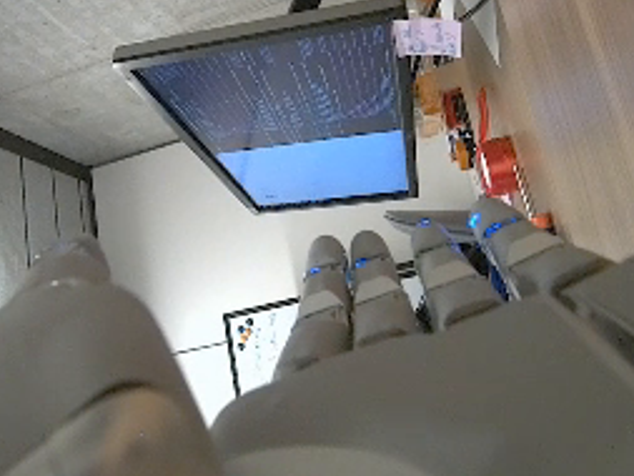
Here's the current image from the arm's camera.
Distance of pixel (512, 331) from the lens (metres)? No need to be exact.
0.08 m
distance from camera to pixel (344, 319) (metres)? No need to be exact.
0.12 m
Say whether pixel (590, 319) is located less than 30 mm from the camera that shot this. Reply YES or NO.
NO
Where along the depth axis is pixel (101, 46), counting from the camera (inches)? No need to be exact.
71 in
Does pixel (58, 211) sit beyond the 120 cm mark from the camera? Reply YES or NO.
YES
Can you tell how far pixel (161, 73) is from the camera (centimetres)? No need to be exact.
72 cm
